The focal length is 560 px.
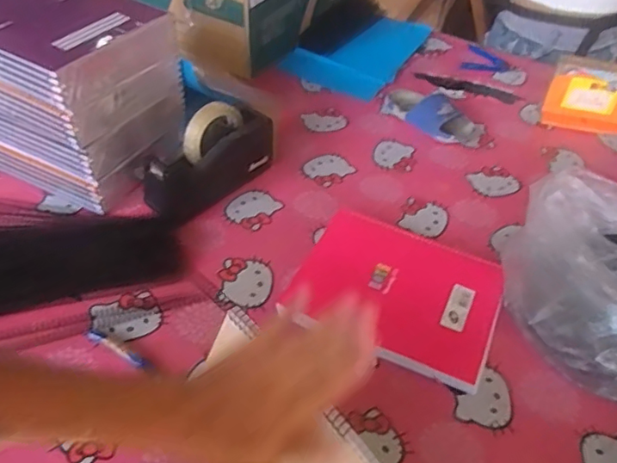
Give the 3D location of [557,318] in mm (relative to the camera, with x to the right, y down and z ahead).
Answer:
(289, 101, 646)

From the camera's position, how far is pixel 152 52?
786 mm

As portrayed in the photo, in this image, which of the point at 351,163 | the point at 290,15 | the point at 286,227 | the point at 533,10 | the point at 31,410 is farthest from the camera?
the point at 533,10

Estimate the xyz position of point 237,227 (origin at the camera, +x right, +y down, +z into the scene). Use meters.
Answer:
(-0.103, -0.006, 0.818)

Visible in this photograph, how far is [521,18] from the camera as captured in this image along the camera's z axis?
4.231ft

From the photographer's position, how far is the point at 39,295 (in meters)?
0.69

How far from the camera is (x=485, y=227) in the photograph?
0.85 metres

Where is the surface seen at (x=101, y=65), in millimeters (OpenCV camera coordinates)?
(-267, -214, 722)

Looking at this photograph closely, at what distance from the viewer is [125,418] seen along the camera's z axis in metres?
0.40

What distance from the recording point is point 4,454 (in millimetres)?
572

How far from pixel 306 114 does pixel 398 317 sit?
0.49 metres

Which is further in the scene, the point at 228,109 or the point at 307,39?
the point at 307,39

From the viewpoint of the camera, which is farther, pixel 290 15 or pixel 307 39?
pixel 307 39

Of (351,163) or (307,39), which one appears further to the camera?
(307,39)

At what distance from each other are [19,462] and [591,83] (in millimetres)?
1068

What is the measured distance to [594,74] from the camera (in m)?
1.03

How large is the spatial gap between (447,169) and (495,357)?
0.38m

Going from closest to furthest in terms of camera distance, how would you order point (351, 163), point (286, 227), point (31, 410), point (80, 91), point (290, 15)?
point (31, 410) < point (80, 91) < point (286, 227) < point (351, 163) < point (290, 15)

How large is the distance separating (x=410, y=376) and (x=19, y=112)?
62.2 cm

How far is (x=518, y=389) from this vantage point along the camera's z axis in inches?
25.55

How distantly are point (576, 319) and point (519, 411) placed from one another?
0.12 m

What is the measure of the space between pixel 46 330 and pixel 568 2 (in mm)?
1246

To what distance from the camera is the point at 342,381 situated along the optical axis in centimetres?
39.1
